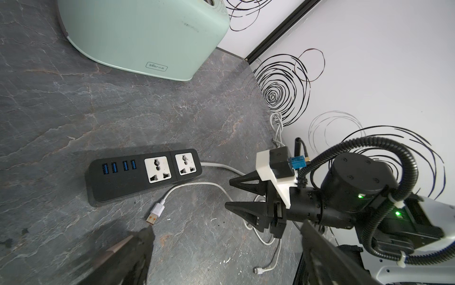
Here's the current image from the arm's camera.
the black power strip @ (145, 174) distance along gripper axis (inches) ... 4.6
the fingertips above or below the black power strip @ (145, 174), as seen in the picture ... below
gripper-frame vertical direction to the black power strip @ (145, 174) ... down
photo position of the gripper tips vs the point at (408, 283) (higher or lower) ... higher
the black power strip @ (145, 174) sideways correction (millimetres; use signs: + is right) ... -112
